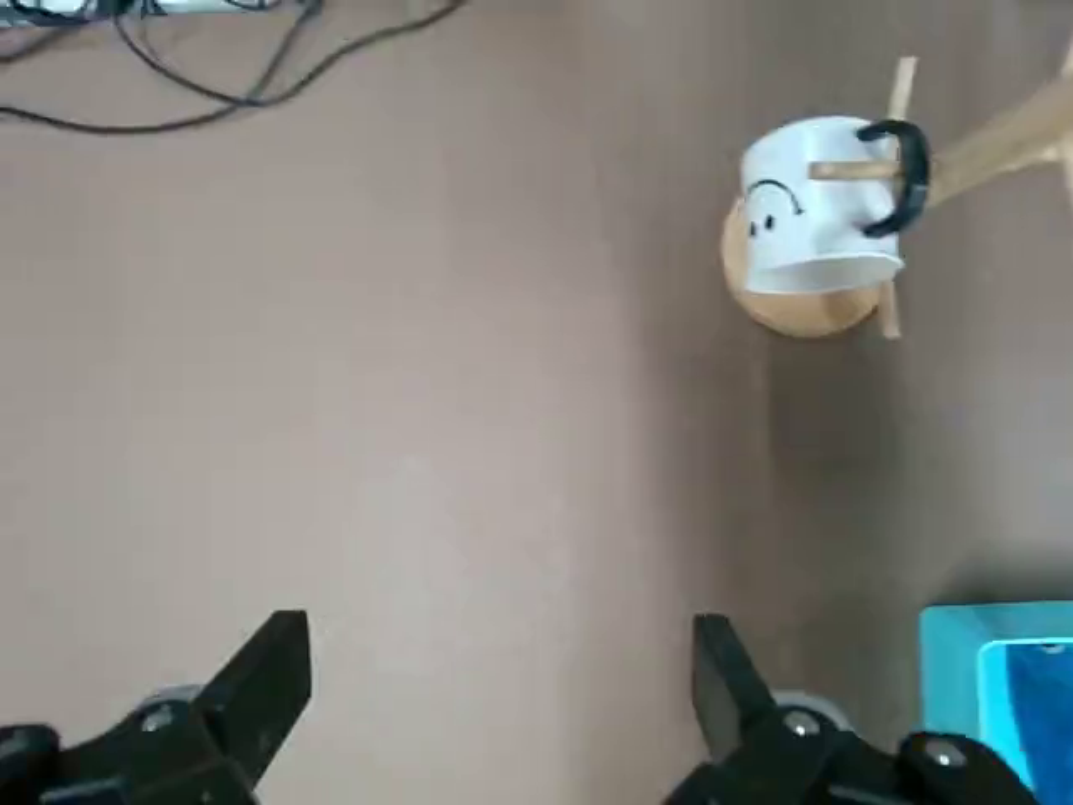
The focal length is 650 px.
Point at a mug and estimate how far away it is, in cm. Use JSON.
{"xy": [822, 233], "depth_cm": 37.6}
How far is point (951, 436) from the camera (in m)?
0.581
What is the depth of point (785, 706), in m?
0.101
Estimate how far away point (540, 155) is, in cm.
58.5
